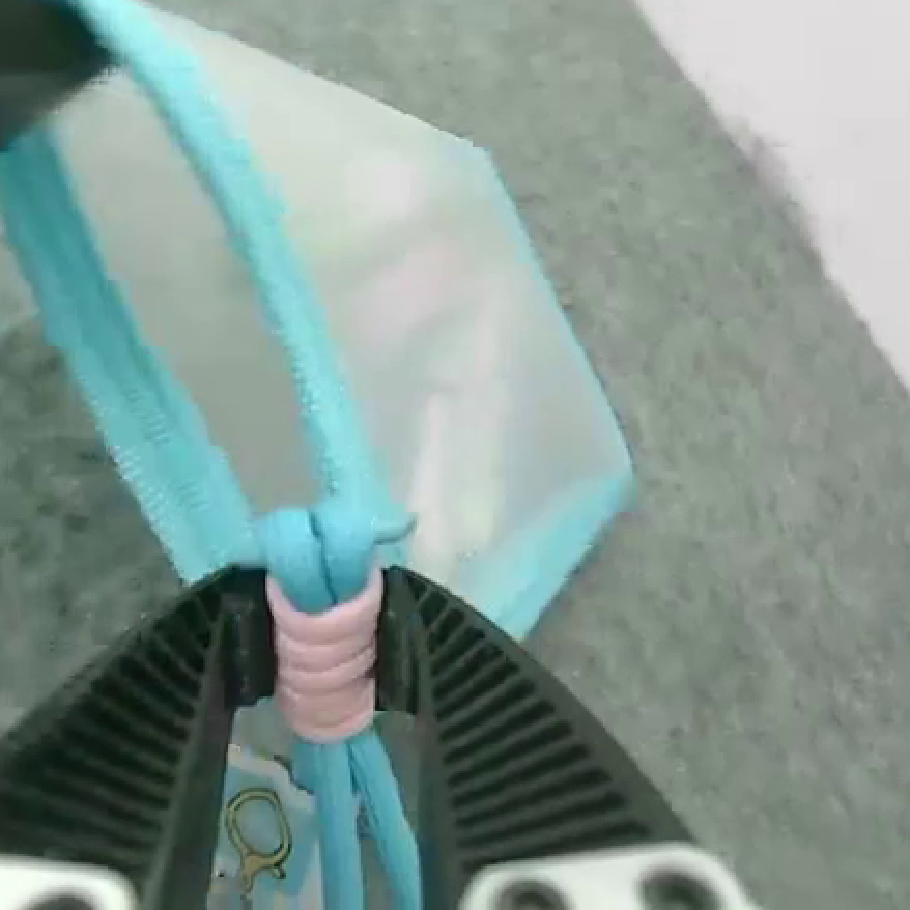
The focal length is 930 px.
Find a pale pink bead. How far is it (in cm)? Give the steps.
Position in the image: (326, 672)
Opposite edges: (279, 662), (376, 654)
Apparent span = √((376 − 279)² + (662 − 654)²) = 97 px
Physical span ≈ 1.3 cm
Distance = focal length × physical span / apparent span = 930 × 1.3 / 97 = 12.5 cm
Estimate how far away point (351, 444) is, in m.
0.12
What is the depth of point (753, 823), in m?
0.29
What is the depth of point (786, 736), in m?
0.31
